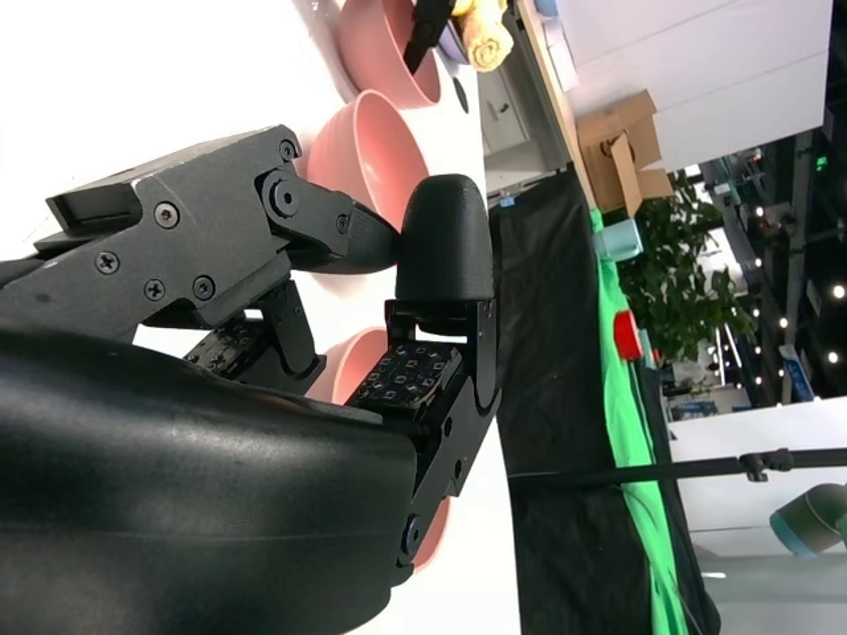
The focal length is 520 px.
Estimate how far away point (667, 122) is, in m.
2.273
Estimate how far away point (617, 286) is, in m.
1.123
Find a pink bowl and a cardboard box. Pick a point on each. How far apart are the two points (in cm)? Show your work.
Pink bowl: pixel (375, 27), depth ≈ 41.4 cm
Cardboard box: pixel (618, 142), depth ≈ 205.9 cm
Difference across the image ≈ 93.1 cm
Depth difference = 205.9 − 41.4 = 164.5 cm
Distance = √(difference across the image² + depth difference²) = √(93.1² + 164.5²) = 189.0 cm
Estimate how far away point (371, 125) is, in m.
0.382
